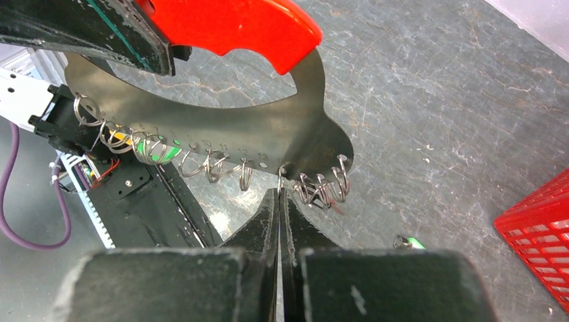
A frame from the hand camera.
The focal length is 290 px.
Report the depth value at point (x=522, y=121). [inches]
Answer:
About 20.0 inches.
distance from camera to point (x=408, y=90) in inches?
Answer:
Point (x=408, y=90) sits about 21.0 inches away.
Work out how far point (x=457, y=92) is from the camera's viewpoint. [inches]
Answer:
20.9 inches from the camera.
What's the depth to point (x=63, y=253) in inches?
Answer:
It's roughly 17.9 inches from the lens.
